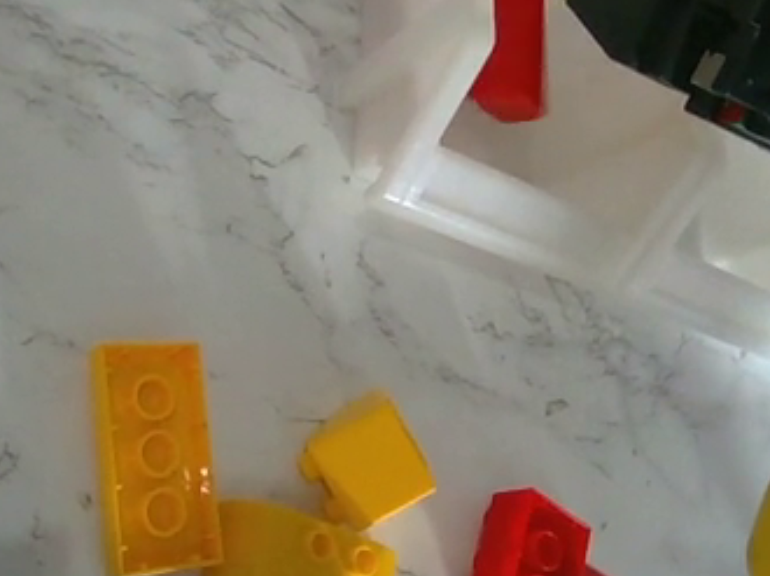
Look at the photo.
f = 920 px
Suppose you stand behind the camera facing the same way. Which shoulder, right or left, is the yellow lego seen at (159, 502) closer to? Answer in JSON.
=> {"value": "left"}
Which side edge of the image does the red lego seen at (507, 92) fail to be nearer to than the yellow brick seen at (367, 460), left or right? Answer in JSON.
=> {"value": "left"}
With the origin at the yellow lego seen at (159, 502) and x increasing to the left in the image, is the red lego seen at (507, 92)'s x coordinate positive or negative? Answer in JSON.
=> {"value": "negative"}
